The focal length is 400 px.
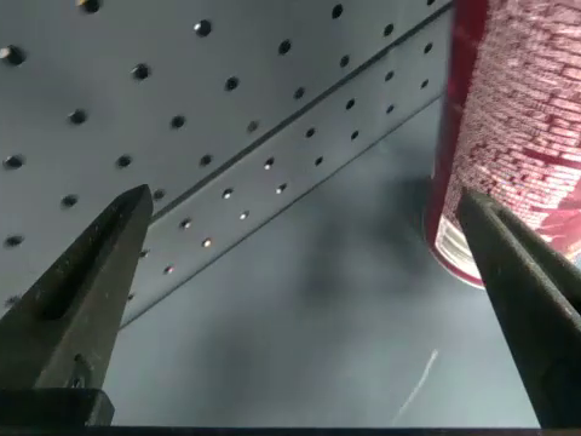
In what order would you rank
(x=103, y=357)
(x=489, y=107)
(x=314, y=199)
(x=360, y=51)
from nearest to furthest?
(x=103, y=357) < (x=489, y=107) < (x=360, y=51) < (x=314, y=199)

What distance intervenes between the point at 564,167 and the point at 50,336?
0.13 meters

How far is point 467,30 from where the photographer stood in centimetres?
10.7

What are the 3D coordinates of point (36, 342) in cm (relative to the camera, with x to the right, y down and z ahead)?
(-4.6, 2.3, 7.1)

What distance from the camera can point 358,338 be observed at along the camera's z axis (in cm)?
18.5

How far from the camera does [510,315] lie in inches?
3.92

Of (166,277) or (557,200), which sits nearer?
(557,200)

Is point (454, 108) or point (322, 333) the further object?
point (322, 333)

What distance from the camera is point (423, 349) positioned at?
0.583 ft

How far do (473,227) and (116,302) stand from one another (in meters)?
0.10

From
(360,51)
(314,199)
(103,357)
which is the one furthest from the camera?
(314,199)

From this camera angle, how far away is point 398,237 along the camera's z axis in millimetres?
204

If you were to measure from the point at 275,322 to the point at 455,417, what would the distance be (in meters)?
0.09

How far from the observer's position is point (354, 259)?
0.20 m

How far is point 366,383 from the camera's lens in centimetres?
17.6

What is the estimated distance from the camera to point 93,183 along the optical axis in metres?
0.14

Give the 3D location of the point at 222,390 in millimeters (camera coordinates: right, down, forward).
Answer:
(-32, 82, 187)

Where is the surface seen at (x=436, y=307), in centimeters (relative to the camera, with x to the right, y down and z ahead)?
(6.7, 4.1, 18.5)

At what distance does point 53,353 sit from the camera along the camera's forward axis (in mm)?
69

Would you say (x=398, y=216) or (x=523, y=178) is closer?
(x=523, y=178)

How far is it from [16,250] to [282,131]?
11.8 cm

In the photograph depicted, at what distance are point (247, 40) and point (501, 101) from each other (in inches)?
3.33

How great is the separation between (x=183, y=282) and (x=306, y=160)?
9.4cm
